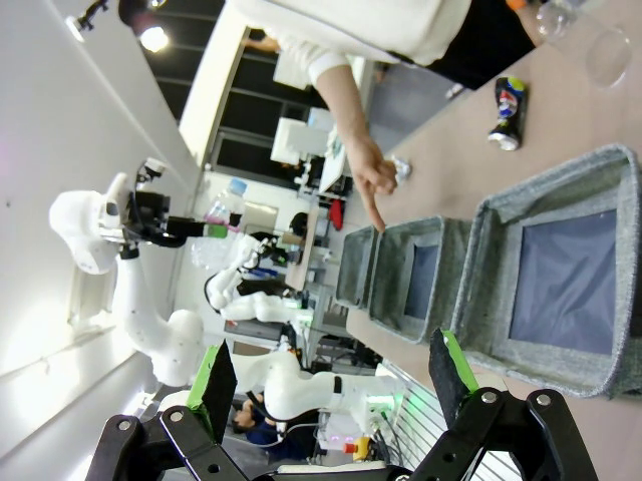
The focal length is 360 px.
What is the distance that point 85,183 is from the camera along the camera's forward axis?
94.56 inches

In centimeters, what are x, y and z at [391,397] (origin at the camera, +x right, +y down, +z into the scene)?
(21.9, 44.6, 104.1)

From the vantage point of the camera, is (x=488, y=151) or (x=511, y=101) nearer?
(x=511, y=101)

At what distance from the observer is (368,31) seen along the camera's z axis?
65.8 cm

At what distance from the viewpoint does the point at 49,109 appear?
1700 mm

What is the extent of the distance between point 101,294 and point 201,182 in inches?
122.74

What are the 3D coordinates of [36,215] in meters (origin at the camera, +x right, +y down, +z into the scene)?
(-1.784, -0.215, 1.832)

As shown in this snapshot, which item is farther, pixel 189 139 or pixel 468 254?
pixel 189 139

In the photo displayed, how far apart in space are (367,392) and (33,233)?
85.28 inches

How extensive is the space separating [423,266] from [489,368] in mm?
396

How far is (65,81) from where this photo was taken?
5.794ft

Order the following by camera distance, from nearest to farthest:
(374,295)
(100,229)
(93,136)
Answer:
(100,229) < (374,295) < (93,136)

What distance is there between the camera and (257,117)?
19.115 feet

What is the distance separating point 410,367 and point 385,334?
7.01 inches

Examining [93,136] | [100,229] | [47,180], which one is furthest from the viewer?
[93,136]

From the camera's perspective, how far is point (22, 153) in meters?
1.552

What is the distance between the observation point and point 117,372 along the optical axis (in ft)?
11.469

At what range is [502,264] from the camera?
0.490 metres

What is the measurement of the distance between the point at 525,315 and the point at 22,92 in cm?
231.0

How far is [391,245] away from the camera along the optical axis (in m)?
0.838

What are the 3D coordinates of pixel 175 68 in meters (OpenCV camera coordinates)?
(-2.376, -2.989, 5.243)

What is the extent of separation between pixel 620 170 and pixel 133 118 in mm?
3563

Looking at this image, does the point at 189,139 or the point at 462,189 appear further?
the point at 189,139
